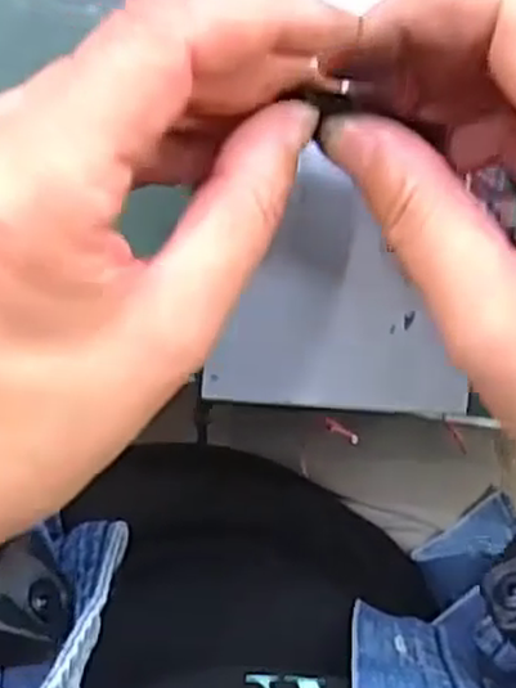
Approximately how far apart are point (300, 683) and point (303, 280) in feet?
0.365

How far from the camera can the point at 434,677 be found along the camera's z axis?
0.257 metres

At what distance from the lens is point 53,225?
158 mm

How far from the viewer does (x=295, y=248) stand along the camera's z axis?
0.258m

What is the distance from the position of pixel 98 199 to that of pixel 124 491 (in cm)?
26.4

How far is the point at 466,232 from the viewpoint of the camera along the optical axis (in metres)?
0.192

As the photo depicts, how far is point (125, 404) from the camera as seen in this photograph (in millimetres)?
186

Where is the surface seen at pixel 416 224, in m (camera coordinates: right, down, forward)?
(0.035, -0.026, 0.197)

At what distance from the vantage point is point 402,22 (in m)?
0.180

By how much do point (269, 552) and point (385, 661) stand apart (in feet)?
0.459

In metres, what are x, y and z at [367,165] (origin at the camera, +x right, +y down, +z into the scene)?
(0.025, -0.041, 0.203)

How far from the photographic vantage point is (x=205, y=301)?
190 millimetres

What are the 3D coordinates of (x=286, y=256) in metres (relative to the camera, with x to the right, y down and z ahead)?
(0.008, -0.025, 0.258)

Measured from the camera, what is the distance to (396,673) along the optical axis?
0.255 metres

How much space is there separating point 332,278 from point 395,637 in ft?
0.382

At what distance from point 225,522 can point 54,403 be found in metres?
0.245

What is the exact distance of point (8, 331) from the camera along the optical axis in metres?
0.167
